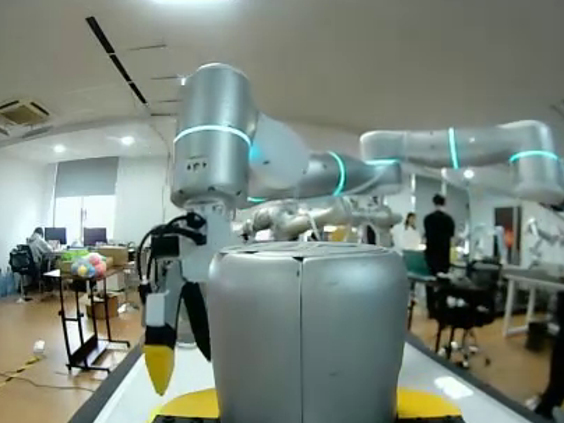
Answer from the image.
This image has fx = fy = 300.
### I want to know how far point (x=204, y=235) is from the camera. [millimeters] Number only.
294

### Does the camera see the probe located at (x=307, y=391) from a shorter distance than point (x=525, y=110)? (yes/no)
yes

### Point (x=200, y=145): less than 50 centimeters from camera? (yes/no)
yes

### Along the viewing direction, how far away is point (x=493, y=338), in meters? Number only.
2.383

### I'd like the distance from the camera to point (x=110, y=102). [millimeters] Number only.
3082

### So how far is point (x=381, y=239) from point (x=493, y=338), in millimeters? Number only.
1924

